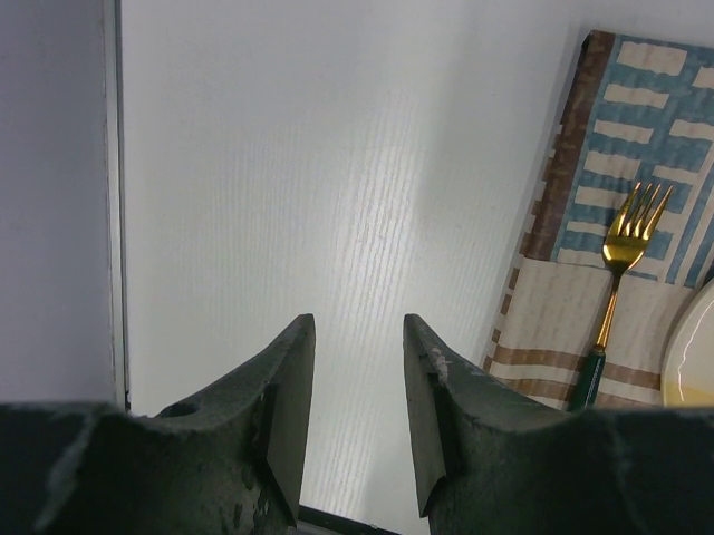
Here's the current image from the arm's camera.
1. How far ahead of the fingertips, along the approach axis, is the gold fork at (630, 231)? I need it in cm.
10.0 centimetres
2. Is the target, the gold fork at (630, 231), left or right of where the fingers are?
right
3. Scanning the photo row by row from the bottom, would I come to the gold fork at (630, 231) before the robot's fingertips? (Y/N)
N
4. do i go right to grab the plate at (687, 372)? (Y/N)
Y
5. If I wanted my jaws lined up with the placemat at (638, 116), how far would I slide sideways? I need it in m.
0.156 metres right
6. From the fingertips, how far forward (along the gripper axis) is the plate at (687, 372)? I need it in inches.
1.6 inches
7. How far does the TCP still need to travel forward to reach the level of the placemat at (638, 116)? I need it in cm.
13.5 centimetres
